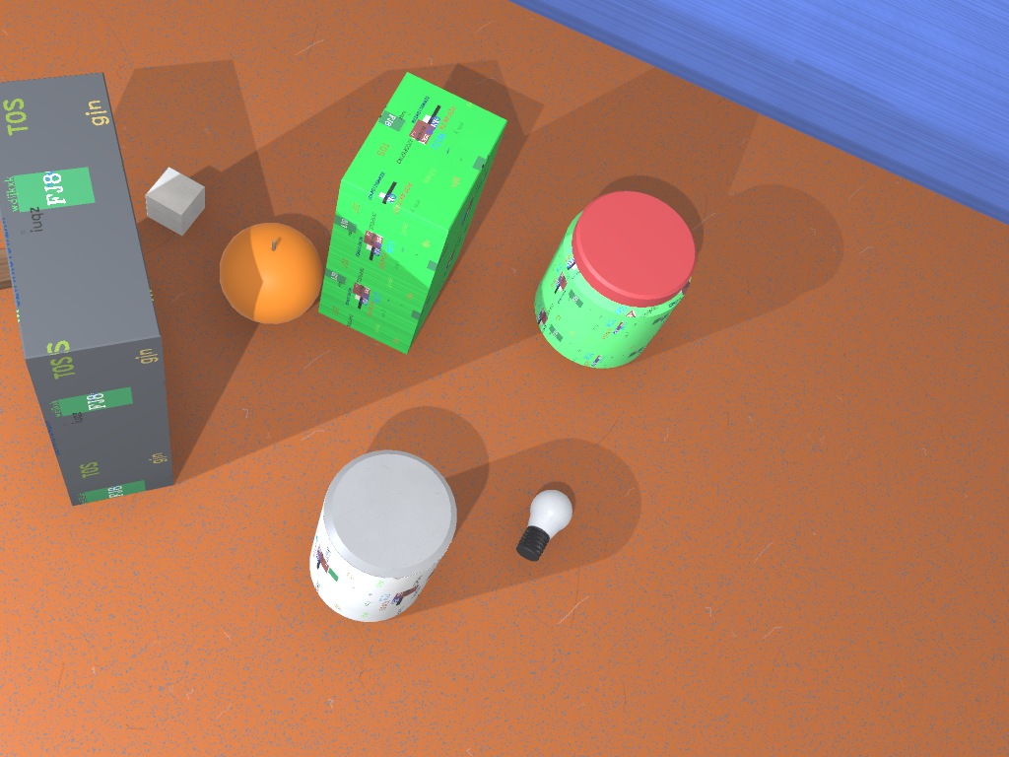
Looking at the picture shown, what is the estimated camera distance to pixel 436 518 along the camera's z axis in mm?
646

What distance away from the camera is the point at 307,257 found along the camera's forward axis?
759mm

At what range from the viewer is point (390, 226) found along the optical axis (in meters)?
0.68

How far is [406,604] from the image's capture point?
2.329 feet

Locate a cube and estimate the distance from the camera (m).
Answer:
[175,201], 0.786 m

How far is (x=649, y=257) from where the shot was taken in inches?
29.91

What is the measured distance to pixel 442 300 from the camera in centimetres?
83.2

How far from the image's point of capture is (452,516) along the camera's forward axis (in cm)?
65.0

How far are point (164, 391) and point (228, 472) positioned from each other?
149 mm

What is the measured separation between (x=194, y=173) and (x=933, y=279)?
58.0 cm

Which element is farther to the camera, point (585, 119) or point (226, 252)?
point (585, 119)

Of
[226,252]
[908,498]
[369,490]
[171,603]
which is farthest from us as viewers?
[908,498]

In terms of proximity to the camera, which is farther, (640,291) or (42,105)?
(640,291)

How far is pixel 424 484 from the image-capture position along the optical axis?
2.142ft

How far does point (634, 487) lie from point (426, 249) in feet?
0.76

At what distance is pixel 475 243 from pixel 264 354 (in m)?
0.18

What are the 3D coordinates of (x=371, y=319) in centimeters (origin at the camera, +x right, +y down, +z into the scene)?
(-8.9, -3.9, 78.5)

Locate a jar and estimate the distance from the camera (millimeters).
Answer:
(615, 279), 747 millimeters

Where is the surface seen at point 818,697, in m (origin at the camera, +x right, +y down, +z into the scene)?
(0.206, 0.210, 0.770)
